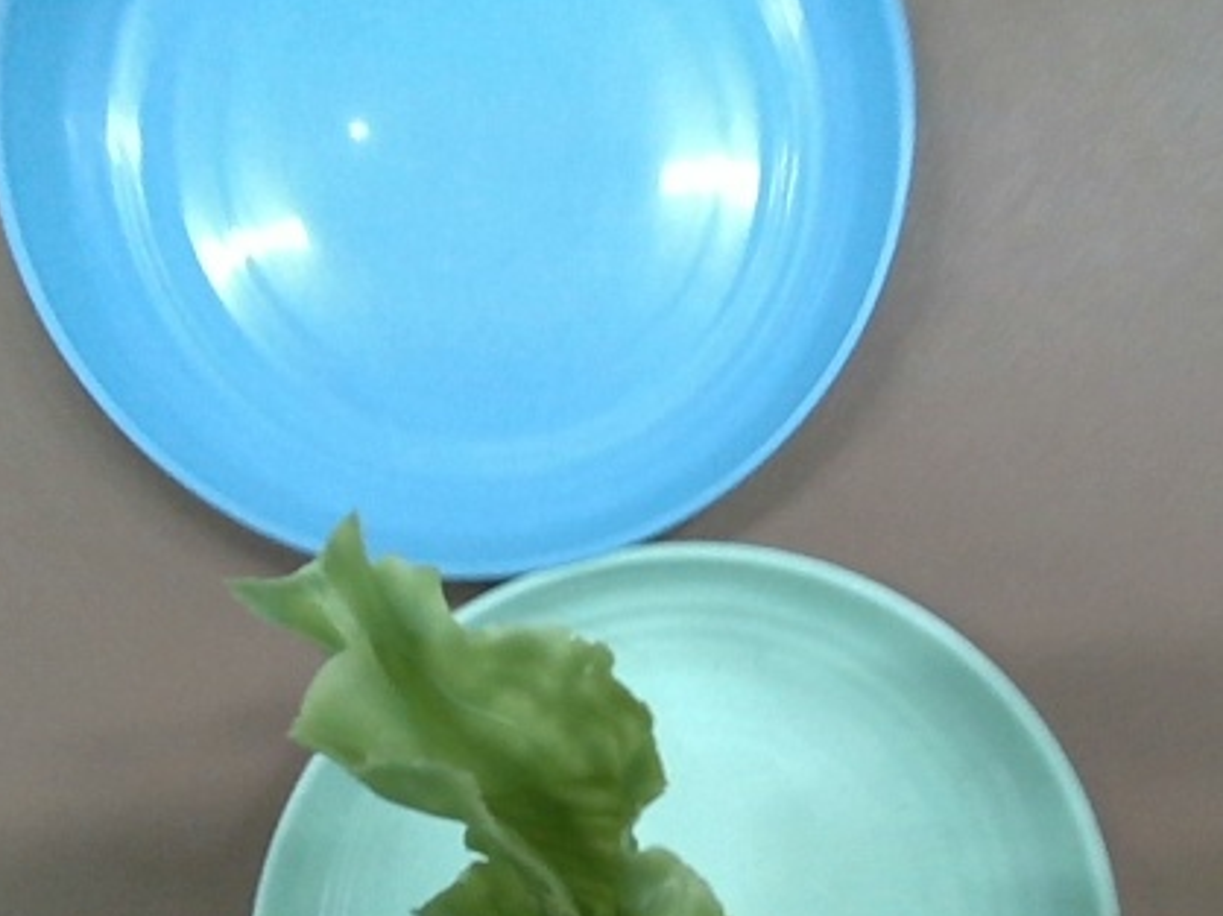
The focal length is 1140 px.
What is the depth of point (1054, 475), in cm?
29.0
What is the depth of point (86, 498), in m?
0.28
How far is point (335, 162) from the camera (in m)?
0.28
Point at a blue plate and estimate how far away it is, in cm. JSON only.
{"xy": [446, 203], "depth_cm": 27.8}
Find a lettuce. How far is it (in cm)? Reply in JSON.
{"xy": [507, 812], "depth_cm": 12.2}
